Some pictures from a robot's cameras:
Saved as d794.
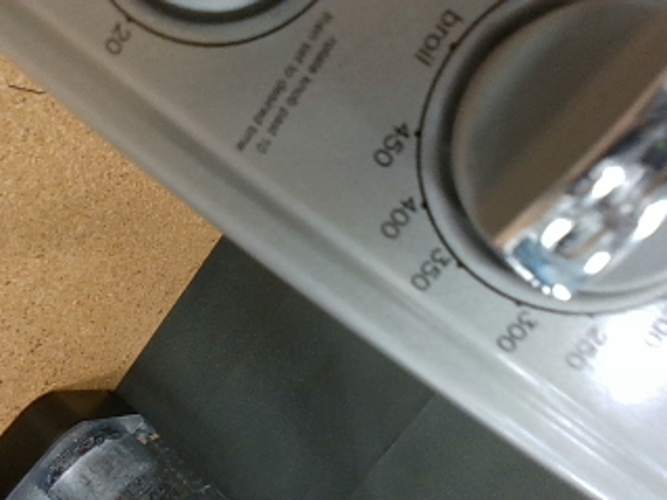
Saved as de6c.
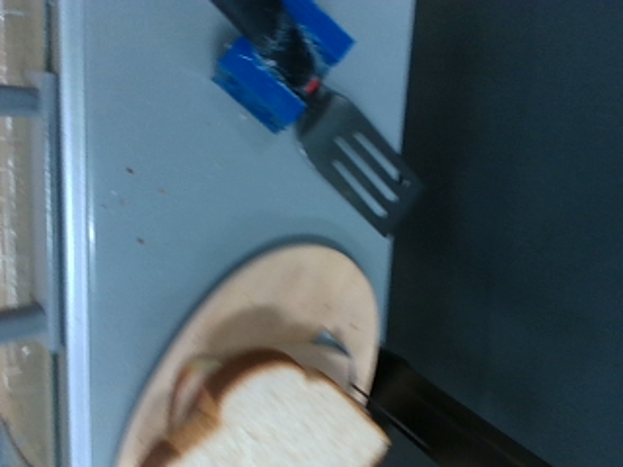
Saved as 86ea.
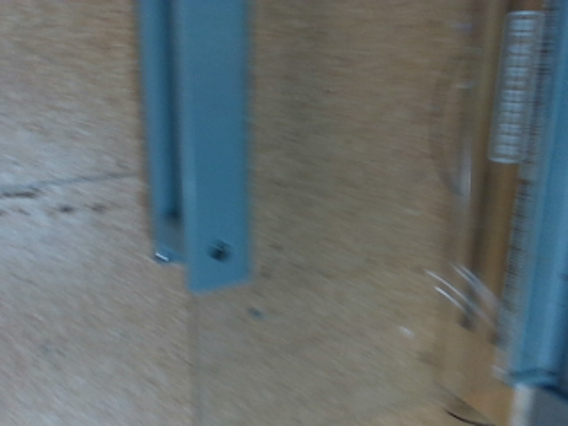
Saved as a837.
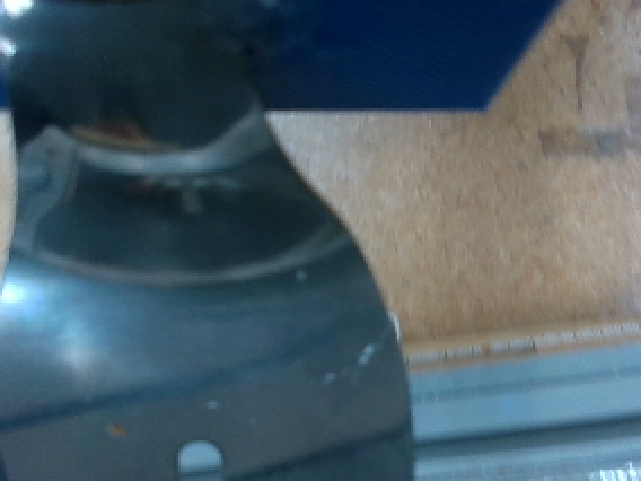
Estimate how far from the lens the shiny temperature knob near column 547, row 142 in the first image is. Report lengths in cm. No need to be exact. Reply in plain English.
The distance between the lens and the shiny temperature knob near column 547, row 142 in the first image is 7cm.
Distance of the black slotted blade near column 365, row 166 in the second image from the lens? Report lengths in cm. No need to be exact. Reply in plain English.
The estimated depth of the black slotted blade near column 365, row 166 in the second image from the camera is 34cm.
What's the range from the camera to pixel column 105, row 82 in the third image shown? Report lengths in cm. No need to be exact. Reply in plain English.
Pixel column 105, row 82 in the third image shown has a depth from the camera of 22cm.
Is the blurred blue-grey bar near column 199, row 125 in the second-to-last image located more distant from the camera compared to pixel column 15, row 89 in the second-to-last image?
no
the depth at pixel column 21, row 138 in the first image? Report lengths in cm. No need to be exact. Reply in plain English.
By my estimate, pixel column 21, row 138 in the first image is 25cm from the camera.
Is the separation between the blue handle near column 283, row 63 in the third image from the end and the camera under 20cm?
no
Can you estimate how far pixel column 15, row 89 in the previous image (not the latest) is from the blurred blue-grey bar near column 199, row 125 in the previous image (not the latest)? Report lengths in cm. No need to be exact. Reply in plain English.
Pixel column 15, row 89 in the previous image (not the latest) lies at a distance from the blurred blue-grey bar near column 199, row 125 in the previous image (not the latest) of about 8cm.
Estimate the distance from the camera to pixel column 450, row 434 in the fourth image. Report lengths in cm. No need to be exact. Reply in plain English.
The picture puts pixel column 450, row 434 in the fourth image at a depth of 23cm.
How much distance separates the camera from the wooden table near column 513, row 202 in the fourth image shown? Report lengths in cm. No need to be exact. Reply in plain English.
Along the camera's viewing axis, the wooden table near column 513, row 202 in the fourth image shown is 28cm out.
